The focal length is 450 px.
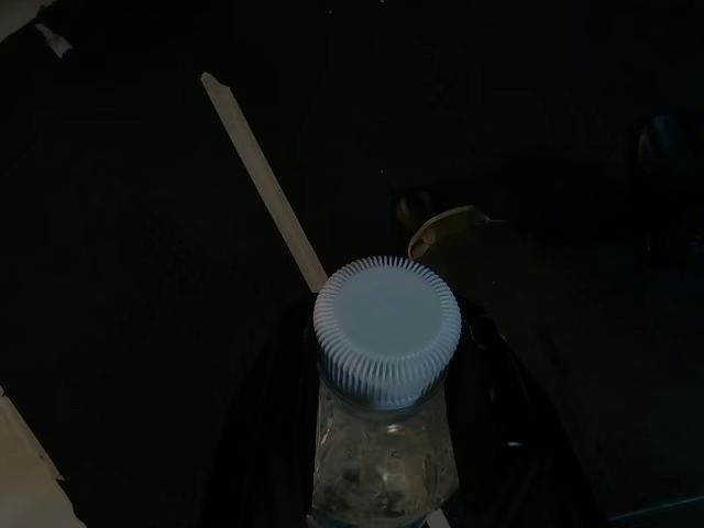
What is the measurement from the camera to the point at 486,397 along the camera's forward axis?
82 mm

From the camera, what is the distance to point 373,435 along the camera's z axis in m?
0.090

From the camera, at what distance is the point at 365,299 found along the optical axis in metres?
0.085

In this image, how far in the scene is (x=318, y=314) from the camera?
87 mm

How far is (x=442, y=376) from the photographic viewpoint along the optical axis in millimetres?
88

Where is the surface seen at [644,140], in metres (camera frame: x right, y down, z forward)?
(0.347, -0.149, 0.538)

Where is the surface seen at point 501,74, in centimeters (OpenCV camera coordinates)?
(17.3, -22.7, 53.6)

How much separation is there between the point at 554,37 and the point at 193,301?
0.574 meters

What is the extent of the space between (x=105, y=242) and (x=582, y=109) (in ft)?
2.147

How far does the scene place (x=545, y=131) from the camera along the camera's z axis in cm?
54.5

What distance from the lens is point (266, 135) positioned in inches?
22.13

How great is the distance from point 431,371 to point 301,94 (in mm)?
528

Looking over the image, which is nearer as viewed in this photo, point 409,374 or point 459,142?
point 409,374

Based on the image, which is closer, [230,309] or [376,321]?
[376,321]

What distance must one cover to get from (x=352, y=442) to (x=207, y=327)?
1.913 feet

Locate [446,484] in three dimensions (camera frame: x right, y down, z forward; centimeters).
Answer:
(1.7, 4.2, 8.5)

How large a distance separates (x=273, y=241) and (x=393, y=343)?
0.529 meters

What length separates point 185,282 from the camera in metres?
0.623

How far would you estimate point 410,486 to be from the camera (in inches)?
3.23

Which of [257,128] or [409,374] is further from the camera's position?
[257,128]

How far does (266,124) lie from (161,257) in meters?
0.239
